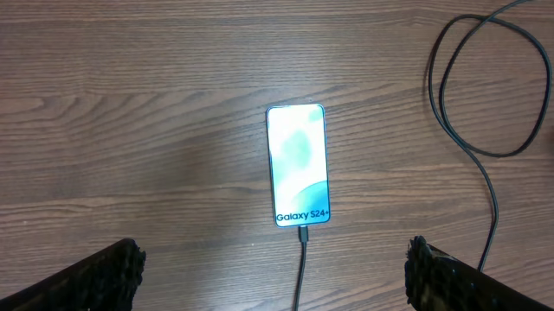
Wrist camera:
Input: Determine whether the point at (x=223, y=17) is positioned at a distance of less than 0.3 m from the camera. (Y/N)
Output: N
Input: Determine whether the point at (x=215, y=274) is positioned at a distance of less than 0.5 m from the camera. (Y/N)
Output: Y
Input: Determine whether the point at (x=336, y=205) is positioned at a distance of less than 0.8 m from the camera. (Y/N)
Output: Y
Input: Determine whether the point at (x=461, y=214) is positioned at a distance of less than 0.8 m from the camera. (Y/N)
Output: Y
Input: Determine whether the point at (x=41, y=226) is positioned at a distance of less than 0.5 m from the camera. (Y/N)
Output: Y
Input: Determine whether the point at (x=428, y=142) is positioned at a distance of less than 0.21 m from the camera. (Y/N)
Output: N
